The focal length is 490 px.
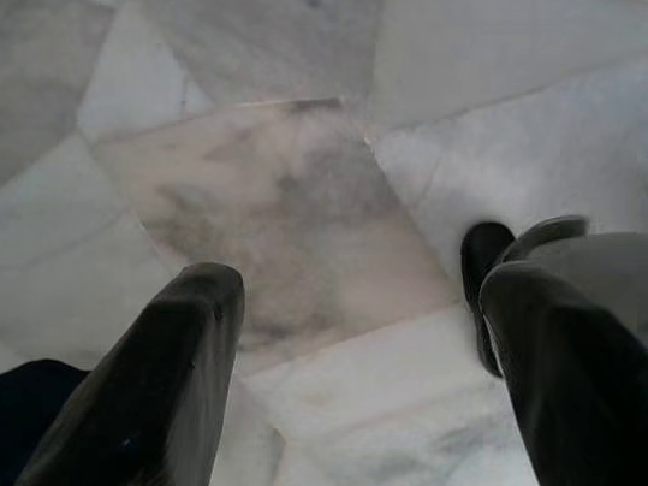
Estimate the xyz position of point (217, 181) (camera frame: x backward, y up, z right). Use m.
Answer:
(-0.629, 0.079, -0.137)

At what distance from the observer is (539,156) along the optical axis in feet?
1.866

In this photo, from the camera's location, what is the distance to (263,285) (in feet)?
2.094

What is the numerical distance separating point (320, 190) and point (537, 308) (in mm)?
536

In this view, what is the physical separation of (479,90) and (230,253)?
1.204 ft

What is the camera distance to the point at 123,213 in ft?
2.152

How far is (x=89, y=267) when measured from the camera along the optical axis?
26.65 inches

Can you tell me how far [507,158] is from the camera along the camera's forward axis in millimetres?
573

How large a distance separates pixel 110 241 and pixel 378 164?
0.376 meters

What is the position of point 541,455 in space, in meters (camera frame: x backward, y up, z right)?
(-0.076, -0.034, 0.035)

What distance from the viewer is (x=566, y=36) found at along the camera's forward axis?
1.798ft

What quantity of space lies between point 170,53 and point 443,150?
0.361m

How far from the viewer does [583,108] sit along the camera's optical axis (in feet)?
1.822

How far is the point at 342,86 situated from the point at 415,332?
0.319 metres

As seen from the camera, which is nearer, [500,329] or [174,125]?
[500,329]

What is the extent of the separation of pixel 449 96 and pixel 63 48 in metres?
0.497

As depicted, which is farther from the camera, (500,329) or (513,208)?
(513,208)

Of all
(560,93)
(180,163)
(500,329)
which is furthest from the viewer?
(180,163)

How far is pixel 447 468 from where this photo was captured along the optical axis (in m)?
0.636

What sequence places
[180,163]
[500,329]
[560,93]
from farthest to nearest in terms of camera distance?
1. [180,163]
2. [560,93]
3. [500,329]

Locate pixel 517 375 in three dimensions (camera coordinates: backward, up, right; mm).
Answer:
(-85, -24, 35)

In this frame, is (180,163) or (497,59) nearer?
(497,59)

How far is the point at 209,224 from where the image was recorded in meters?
0.638
